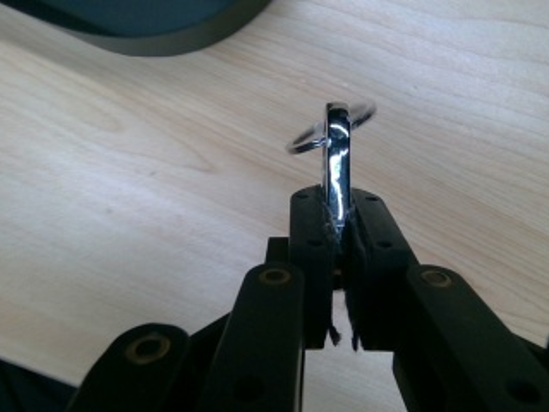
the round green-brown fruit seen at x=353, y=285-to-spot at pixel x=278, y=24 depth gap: no round green-brown fruit visible
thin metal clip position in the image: x=335, y=163
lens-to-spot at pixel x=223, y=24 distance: 15.8 centimeters
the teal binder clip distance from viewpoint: teal binder clip not visible
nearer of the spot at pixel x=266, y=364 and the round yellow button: not in this picture
